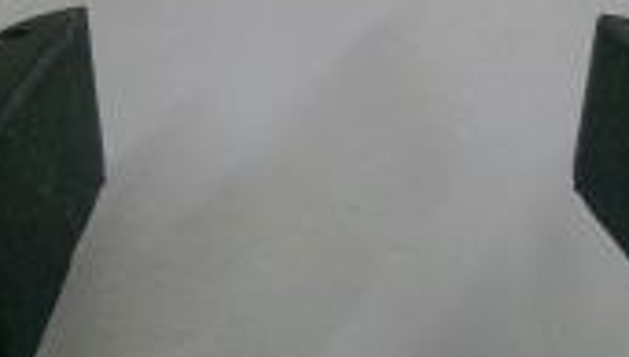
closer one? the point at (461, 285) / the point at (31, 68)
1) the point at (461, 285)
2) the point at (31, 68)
2)
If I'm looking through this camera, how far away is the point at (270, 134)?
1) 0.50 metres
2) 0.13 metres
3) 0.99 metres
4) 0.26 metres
2)
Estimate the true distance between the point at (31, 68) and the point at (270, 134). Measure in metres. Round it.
0.05 metres.
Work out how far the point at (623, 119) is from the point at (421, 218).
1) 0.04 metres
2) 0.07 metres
1)
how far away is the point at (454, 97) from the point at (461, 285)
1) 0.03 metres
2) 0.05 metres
1)
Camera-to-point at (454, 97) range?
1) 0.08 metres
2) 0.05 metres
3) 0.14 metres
3)
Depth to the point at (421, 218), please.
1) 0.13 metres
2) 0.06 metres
1)
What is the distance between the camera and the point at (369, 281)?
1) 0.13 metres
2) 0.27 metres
1)
